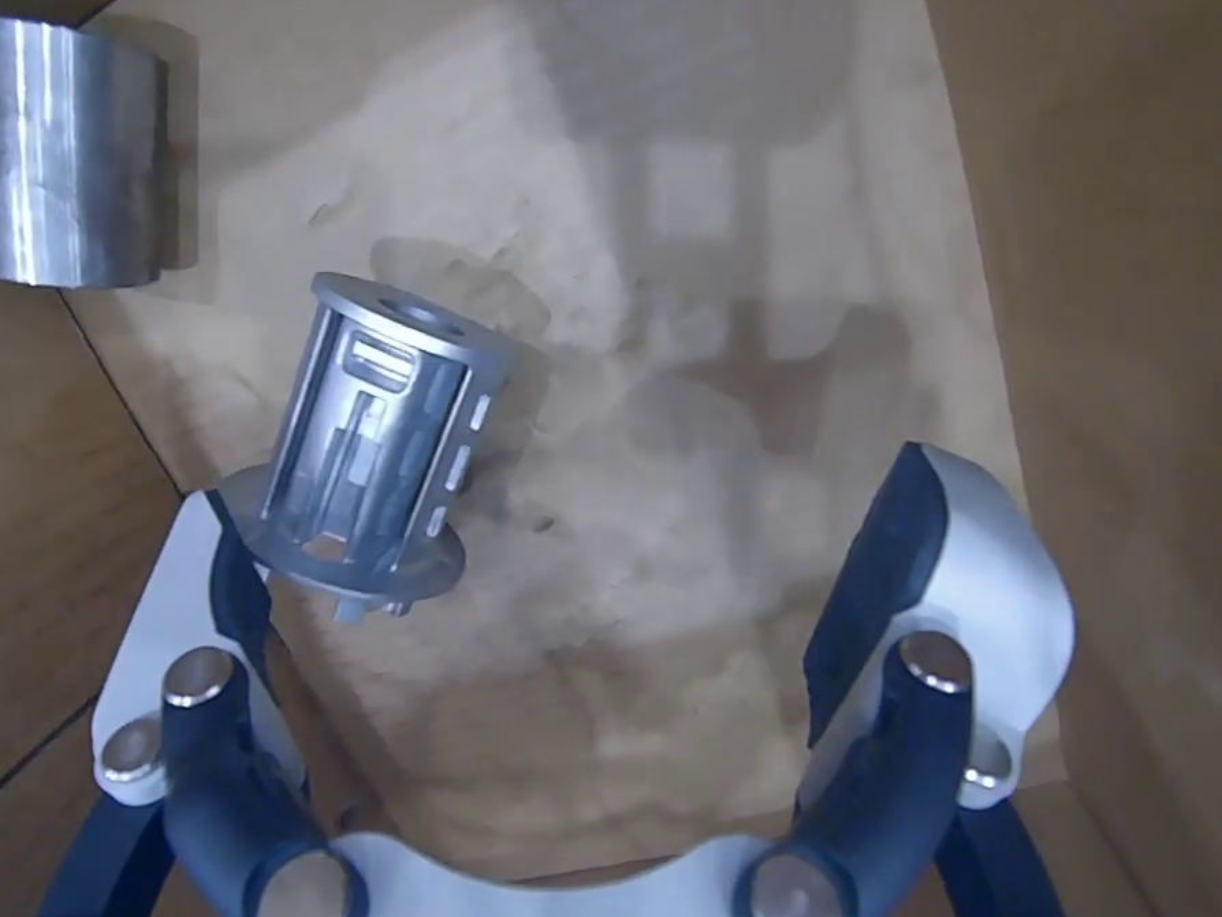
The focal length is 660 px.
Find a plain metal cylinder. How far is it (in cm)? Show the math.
Location: (63, 111)
Opposite edges: (61, 26), (65, 286)
Span in the image = √((65 − 61)² + (286 − 26)²) = 260 px
True span ≈ 5.3 cm
Depth = focal length × true span / span in the image = 660 × 5.3 / 260 = 13.5 cm
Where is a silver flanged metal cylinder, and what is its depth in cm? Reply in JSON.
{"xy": [398, 387], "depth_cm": 10.5}
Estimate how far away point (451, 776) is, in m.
0.218
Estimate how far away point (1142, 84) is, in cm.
7.9
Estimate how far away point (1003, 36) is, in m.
0.107
